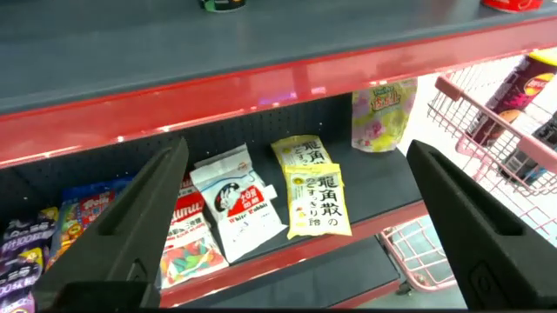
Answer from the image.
Question: If you stretched a string from the surface at (227, 49) straight to the surface at (115, 256), how long would it be? No need to be exact. Reply in plain English.
Answer: Straight-line distance, the surface at (227, 49) to the surface at (115, 256): 25 cm.

Question: For my depth test, please say which of the surface at (227, 49) and the surface at (115, 256) is the farther object. Answer in a sentence.
Answer: Of the pair the surface at (227, 49) and the surface at (115, 256), the one farther out is the surface at (227, 49).

Question: Tell me if the surface at (147, 115) is farther away than the surface at (189, 283).
Answer: No.

